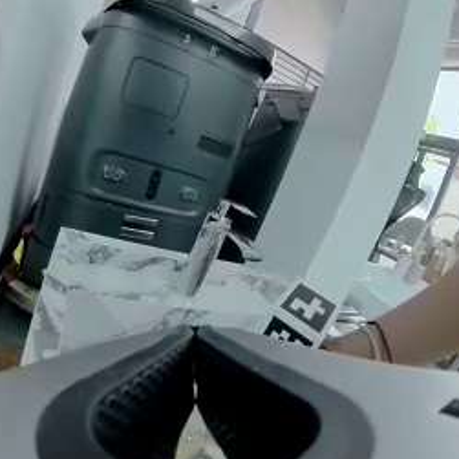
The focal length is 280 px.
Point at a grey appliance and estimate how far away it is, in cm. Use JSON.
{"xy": [165, 132], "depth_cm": 72.8}
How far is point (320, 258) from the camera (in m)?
0.61
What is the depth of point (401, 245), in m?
1.96
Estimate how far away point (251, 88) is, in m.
0.80
